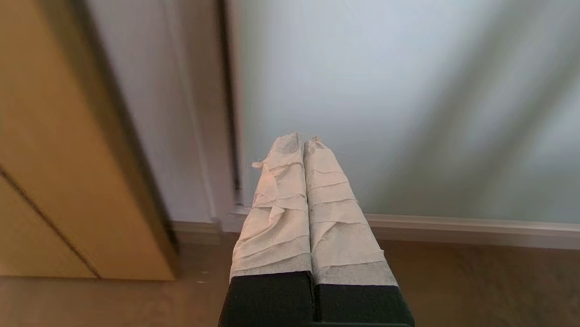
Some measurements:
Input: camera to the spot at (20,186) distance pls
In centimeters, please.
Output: About 46.6 cm from the camera.
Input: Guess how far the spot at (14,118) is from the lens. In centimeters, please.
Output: The depth is 36.8 cm.
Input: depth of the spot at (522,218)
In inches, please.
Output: About 32.5 in from the camera.
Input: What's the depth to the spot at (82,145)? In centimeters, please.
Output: It's 40.6 cm away.
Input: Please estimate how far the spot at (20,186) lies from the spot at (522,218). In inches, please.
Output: Roughly 36.5 in.
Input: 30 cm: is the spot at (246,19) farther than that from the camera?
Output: Yes
